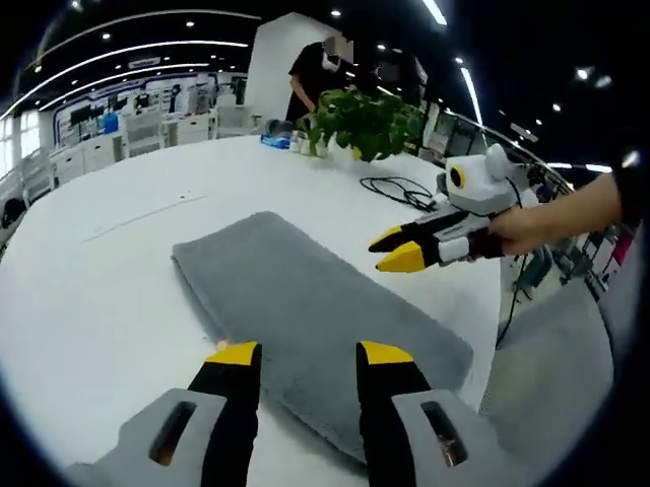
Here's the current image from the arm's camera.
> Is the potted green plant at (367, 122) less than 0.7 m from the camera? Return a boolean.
true
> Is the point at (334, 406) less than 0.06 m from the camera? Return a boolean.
false
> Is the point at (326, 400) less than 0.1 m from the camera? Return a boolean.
false
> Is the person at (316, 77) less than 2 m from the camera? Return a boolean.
true
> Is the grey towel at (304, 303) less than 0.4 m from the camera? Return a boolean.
true
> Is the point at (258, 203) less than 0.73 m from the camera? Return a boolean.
true
